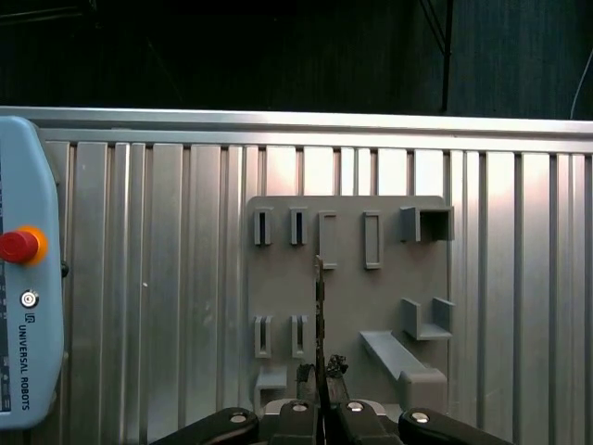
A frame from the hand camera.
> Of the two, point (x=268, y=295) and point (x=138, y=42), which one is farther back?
point (x=138, y=42)
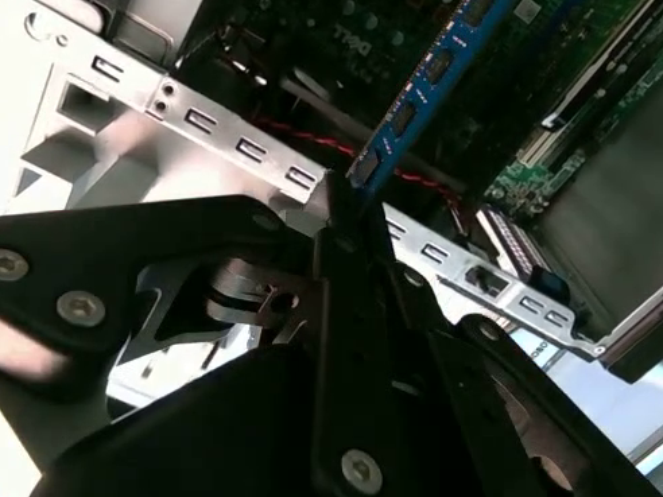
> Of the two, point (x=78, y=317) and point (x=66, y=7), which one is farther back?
point (x=66, y=7)
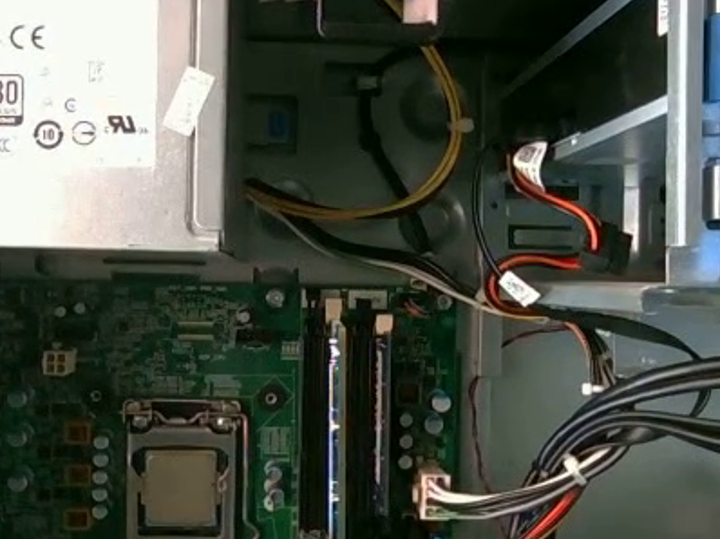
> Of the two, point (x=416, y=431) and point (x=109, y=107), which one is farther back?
point (x=416, y=431)
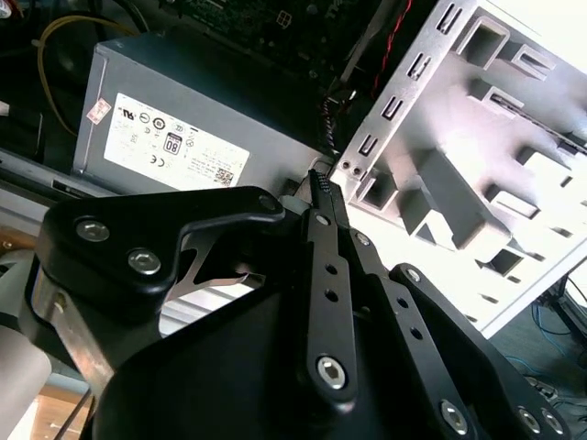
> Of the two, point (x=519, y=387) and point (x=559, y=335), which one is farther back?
point (x=559, y=335)
